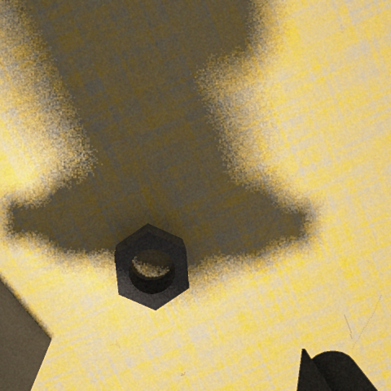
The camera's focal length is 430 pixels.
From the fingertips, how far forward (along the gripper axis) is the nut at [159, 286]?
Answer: 9.5 cm
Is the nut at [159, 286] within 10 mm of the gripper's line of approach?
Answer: No
